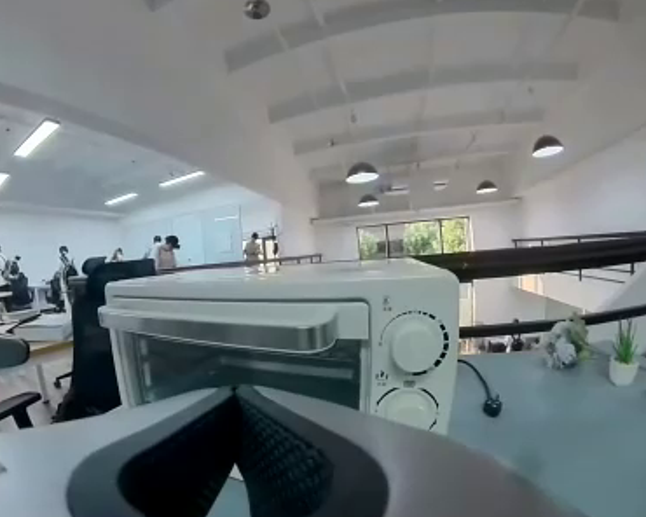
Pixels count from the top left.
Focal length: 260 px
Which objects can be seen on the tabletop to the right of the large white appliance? Power plug and cord, flowers, small potted plant
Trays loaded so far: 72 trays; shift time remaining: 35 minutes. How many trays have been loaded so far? So far, 72 trays have been loaded.
From where this photo was taken, how far away is the oven at <280, 332>? 19 cm.
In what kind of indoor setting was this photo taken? A bright, open office space
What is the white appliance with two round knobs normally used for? Baking or toasting food
